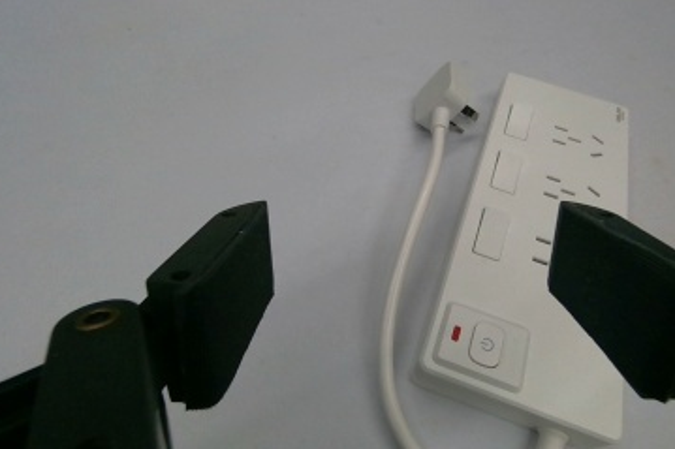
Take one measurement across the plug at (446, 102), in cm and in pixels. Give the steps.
Real span ≈ 3.9 cm
Endpoints: (426, 82), (469, 125)
Span in the image = √((469 − 426)² + (125 − 82)²) = 61 px
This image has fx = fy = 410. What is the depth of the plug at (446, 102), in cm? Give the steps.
Depth = focal length × real span / span in the image = 410 × 3.9 / 61 = 26.2 cm
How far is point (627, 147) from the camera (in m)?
0.244
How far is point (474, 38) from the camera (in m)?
0.333
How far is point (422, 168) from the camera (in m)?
0.256
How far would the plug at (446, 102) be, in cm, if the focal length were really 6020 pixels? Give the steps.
Depth = focal length × real span / span in the image = 6020 × 3.9 / 61 = 384.9 cm
